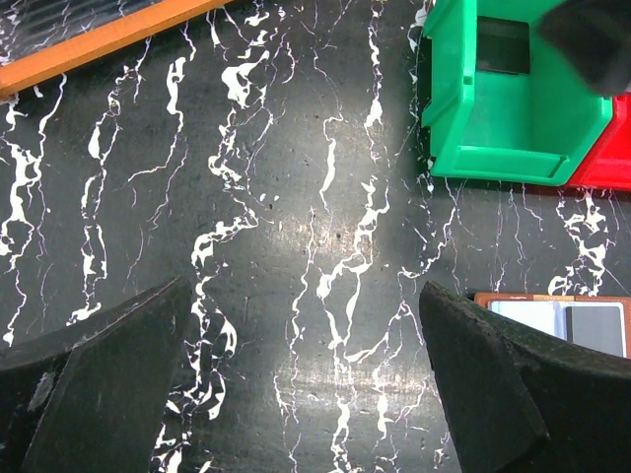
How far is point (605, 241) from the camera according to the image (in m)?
0.36

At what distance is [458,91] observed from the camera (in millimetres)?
278

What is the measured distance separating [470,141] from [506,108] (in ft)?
0.17

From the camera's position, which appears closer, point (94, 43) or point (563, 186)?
point (94, 43)

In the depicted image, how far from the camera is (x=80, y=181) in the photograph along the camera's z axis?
0.32m

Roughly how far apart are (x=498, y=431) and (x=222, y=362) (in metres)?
0.26

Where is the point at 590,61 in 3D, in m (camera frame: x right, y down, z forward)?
(0.148, -0.093, 0.200)

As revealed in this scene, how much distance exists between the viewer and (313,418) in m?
0.32

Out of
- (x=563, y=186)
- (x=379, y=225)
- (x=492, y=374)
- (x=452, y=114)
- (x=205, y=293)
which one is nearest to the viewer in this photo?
(x=492, y=374)

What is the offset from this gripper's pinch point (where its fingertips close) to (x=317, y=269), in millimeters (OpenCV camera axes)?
(10, 7, 180)

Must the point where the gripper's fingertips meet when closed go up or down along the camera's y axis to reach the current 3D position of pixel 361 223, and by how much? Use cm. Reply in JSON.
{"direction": "up", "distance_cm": 3.3}

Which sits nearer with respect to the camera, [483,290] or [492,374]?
[492,374]

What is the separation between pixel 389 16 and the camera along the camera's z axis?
363 millimetres

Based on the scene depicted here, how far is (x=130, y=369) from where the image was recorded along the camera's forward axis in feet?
0.33

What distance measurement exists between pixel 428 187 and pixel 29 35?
0.37 m

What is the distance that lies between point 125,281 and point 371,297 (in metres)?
0.20

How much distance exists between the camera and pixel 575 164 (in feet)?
1.03

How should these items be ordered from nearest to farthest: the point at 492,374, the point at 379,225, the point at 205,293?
the point at 492,374, the point at 205,293, the point at 379,225

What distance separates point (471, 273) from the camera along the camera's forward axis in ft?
1.13

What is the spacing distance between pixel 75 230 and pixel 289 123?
0.20 m

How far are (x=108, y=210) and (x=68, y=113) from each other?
0.09 metres

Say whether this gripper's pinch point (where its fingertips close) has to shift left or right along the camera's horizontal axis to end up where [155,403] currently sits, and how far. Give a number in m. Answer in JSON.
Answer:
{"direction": "left", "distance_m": 0.044}

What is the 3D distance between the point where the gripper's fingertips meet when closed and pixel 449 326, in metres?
0.06

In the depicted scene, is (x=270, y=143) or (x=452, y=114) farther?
(x=270, y=143)

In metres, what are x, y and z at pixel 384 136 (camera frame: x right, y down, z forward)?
(0.068, -0.093, 0.349)

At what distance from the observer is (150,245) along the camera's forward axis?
1.036 feet

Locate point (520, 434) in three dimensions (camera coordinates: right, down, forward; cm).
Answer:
(4.4, 4.0, 7.9)
